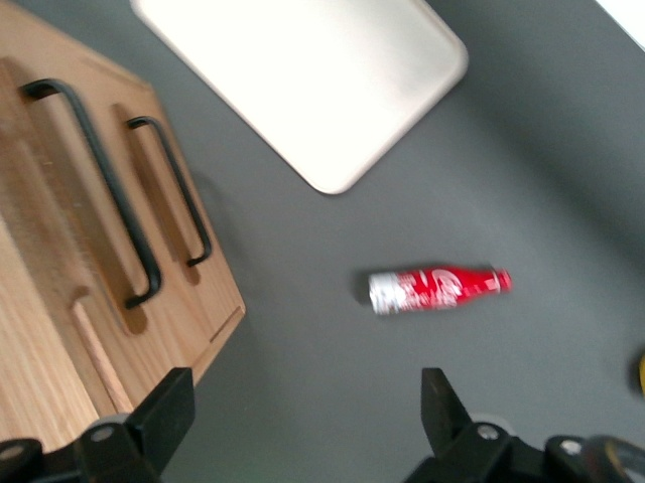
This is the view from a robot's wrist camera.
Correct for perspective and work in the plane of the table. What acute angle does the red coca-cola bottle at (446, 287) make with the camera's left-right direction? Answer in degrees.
7 deg.
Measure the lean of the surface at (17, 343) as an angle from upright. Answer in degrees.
87 deg.
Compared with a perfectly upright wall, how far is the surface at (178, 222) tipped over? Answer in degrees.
0 deg.
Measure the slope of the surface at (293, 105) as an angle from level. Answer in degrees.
1 deg.
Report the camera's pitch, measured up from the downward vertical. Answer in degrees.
9 deg.
